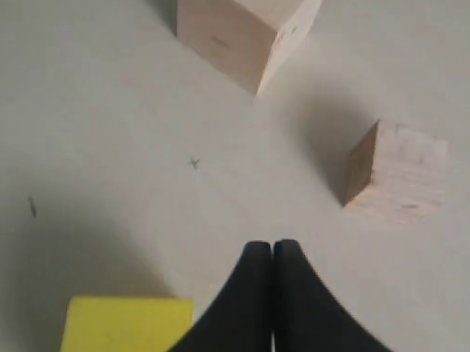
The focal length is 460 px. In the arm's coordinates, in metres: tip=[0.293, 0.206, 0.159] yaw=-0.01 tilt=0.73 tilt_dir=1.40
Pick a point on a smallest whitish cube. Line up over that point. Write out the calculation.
Smallest whitish cube: pixel (396, 165)
Going straight down, the gripper lands at: (218, 301)
Offset right in the picture ~ 0.110 m
Offset up in the picture ~ 0.086 m
Picture right, in the arm's axes = (cos(yaw), sin(yaw)) = (cos(-0.01), sin(-0.01)) = (1.000, -0.010)
Picture up, in the arm's axes = (-sin(yaw), cos(yaw)) = (0.010, 1.000)
Move = offset right * picture right + offset up * picture up = 0.110 * (1.000, -0.010) + 0.086 * (0.010, 1.000) = (0.111, 0.085) m
Target = tip + move = (0.293, 0.206) + (0.111, 0.085) = (0.404, 0.291) m
Length of the move = sqrt(0.111**2 + 0.085**2) = 0.140 m
Lined up before moving (within 0.02 m)? 0.140 >= 0.02, so no
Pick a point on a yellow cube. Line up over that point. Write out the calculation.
Yellow cube: pixel (116, 336)
Going straight down, the gripper lands at: (218, 301)
Offset right in the picture ~ -0.052 m
Offset up in the picture ~ -0.020 m
Picture right, in the arm's axes = (cos(yaw), sin(yaw)) = (cos(-0.01), sin(-0.01)) = (1.000, -0.010)
Picture up, in the arm's axes = (-sin(yaw), cos(yaw)) = (0.010, 1.000)
Move = offset right * picture right + offset up * picture up = -0.052 * (1.000, -0.010) + (-0.020) * (0.010, 1.000) = (-0.052, -0.019) m
Target = tip + move = (0.293, 0.206) + (-0.052, -0.019) = (0.241, 0.187) m
Length of the move = sqrt((-0.052)**2 + (-0.019)**2) = 0.055 m
Lined up before moving (within 0.02 m)? 0.055 >= 0.02, so no
